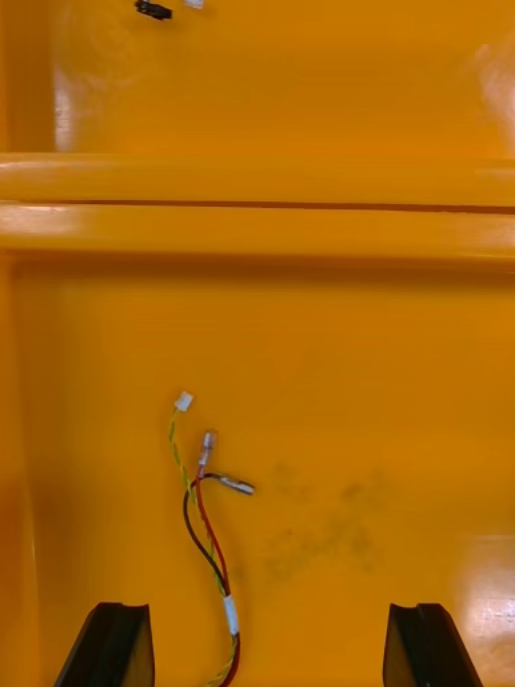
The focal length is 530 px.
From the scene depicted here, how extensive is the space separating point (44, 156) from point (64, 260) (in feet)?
0.243

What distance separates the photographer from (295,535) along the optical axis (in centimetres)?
26.3

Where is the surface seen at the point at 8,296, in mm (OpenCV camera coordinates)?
(-115, -21, 247)

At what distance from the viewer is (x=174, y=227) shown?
17.8cm

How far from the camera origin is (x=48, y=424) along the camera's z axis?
0.844 ft

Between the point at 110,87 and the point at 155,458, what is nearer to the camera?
the point at 110,87

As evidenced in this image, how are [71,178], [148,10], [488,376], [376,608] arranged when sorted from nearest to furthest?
[71,178]
[148,10]
[488,376]
[376,608]

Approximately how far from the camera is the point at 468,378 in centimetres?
24.9

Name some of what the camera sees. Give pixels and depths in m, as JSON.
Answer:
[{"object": "yellow bin", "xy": [362, 379], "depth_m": 0.250}]

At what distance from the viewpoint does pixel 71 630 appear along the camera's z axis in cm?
27.5

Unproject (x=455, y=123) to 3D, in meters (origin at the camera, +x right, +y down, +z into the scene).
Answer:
(0.087, -0.097, 0.232)

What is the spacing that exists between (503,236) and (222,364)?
0.133m

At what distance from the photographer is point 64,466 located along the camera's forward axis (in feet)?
0.855

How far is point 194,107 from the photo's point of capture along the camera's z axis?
0.233m

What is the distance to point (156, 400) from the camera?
25.4cm

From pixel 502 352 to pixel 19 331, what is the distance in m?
0.229

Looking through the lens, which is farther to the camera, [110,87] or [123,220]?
[110,87]

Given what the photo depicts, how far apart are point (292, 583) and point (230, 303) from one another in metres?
0.148
